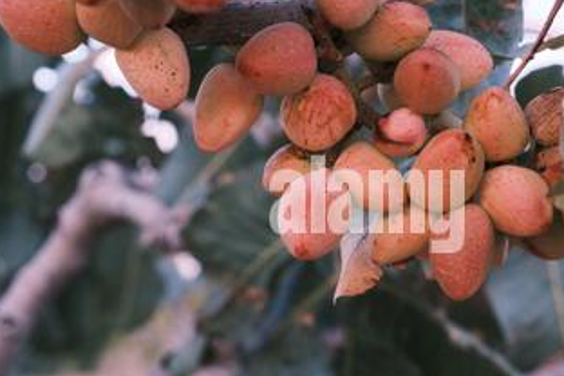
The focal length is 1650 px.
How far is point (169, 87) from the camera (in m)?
0.36
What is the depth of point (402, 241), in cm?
36.8
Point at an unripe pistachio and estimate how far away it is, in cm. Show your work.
Location: (465, 252)
Edge pixels: (454, 299), (470, 205)
Apparent size = sqrt((470 - 454)^2 + (299 - 205)^2) = 95 px
True size ≈ 2.1 cm
Distance = focal length * true size / apparent size = 1650 * 2.1 / 95 = 36.5 cm
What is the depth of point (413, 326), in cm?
63.0
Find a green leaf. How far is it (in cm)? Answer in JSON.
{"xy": [467, 369], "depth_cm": 61.1}
